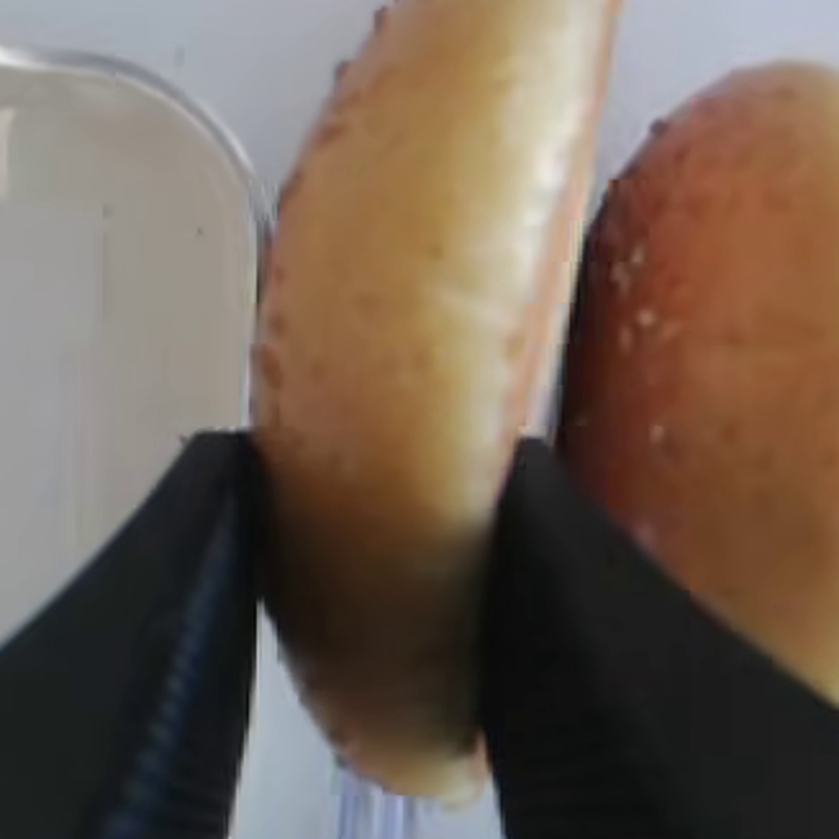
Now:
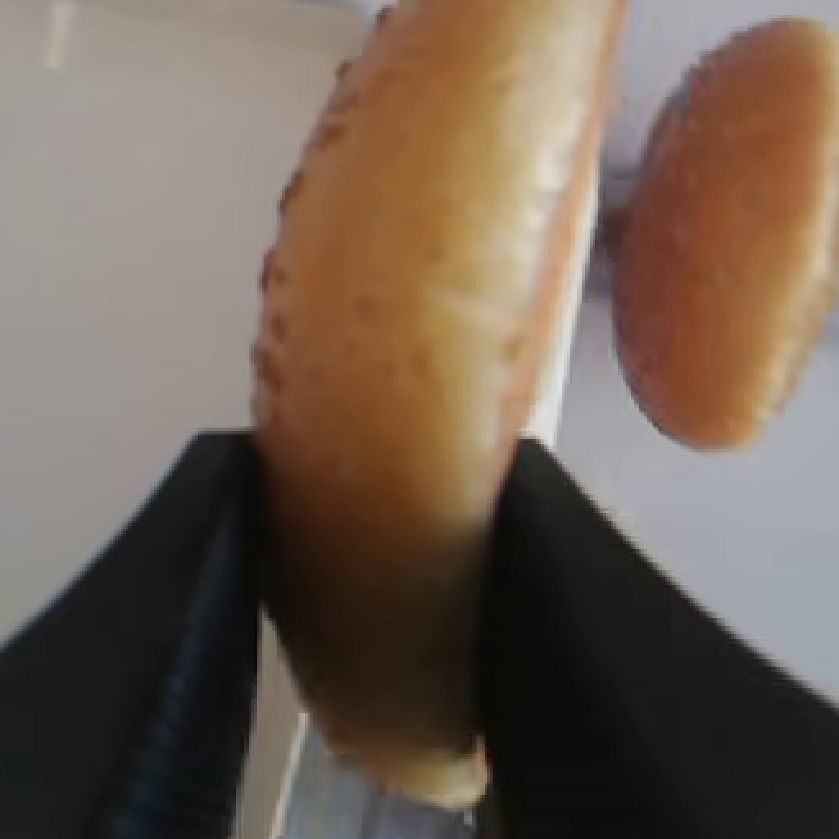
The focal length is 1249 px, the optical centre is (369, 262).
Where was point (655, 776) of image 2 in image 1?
on the gripper
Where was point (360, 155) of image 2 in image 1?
moved
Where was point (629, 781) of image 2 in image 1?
on the gripper
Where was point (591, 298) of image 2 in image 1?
hidden
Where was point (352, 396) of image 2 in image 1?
moved
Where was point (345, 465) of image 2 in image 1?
moved
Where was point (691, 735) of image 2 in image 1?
on the gripper
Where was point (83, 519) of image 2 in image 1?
out of view
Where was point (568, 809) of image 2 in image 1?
on the gripper
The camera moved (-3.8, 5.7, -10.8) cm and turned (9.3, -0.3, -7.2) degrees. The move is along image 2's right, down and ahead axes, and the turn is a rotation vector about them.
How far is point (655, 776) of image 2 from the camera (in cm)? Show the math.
Same point in image 1: it moves with the camera, so can't triangulate
Depth by eye: about 6.5 cm
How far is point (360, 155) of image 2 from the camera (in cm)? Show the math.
Same point in image 1: it moved, so can't triangulate
Depth by eye: about 10.4 cm
